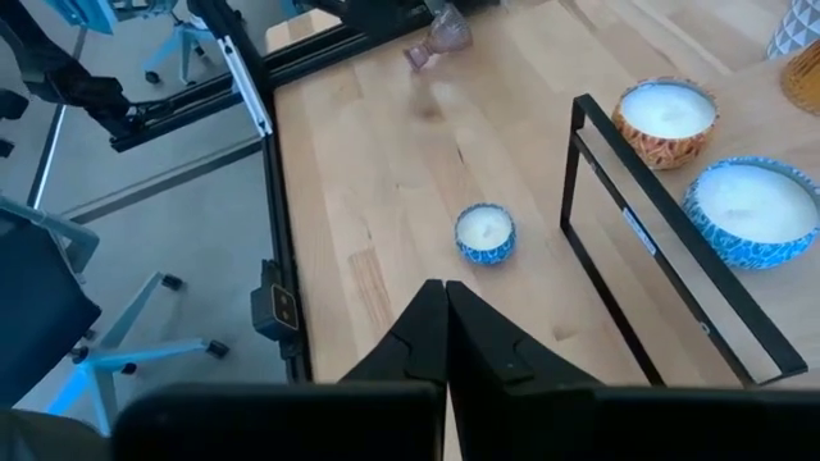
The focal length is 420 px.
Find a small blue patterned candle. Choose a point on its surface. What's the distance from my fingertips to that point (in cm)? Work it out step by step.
Where the fingertips would meet: pixel (448, 299), depth: about 10.9 cm
Small blue patterned candle: pixel (484, 226), depth: about 43.3 cm
Forward = object depth - fingertip depth = 43.3 - 10.9 = 32.4 cm
Right of the fingertips: about 6.9 cm
Down from the fingertips: about -2.1 cm
Distance = sqrt(forward^2 + right^2 + down^2) = sqrt(32.4^2 + 6.9^2 + (-2.1)^2) = 33.2 cm
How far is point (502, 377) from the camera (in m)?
0.061
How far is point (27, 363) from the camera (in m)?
0.952
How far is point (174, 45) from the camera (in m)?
2.399
